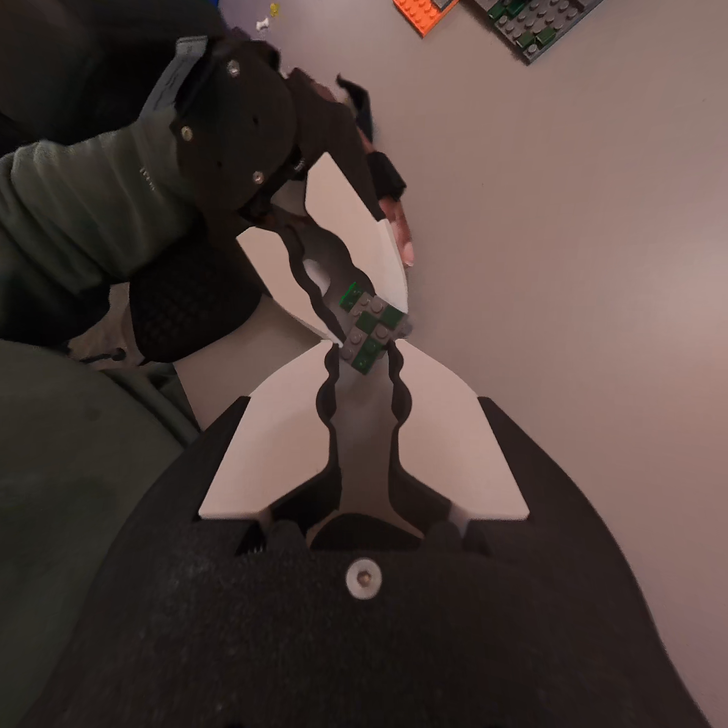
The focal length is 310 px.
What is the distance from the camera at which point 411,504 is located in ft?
0.24

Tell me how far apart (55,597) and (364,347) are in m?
0.24

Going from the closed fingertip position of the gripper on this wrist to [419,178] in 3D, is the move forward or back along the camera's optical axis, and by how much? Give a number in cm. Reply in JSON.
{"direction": "forward", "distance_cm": 7.8}

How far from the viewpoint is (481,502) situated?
6.5 centimetres

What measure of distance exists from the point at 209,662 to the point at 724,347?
0.23 metres

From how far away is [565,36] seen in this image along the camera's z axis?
7.31 inches

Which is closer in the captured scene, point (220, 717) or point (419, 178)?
point (220, 717)

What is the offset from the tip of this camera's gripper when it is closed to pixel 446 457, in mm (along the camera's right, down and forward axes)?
(20, 31, -69)

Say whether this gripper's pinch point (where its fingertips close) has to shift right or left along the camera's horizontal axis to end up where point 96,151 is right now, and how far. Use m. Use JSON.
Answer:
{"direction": "left", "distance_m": 0.212}

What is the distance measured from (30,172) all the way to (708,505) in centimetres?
50.0

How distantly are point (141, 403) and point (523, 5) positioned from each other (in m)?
0.42

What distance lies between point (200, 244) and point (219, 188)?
0.15 metres

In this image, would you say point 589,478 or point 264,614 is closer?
point 264,614

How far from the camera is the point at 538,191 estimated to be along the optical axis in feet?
0.61

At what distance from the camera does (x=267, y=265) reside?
0.18 metres

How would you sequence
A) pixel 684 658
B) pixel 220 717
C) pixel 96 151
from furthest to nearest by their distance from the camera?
pixel 96 151 > pixel 684 658 > pixel 220 717

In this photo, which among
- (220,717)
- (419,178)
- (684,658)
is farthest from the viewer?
(419,178)

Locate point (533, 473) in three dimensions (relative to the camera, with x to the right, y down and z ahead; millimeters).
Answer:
(39, 25, 71)

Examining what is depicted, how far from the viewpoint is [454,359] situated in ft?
0.67

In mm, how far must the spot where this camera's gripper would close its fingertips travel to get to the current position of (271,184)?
102

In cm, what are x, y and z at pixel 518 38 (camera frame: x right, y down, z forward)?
(9.8, -20.7, 19.4)

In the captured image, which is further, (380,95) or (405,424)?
(380,95)

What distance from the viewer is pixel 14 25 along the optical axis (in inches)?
2.98

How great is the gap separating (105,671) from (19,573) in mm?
231

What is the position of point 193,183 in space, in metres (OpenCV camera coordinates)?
(-0.094, -0.099, 0.168)

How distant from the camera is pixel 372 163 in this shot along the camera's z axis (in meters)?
0.17

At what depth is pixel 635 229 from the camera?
0.17m
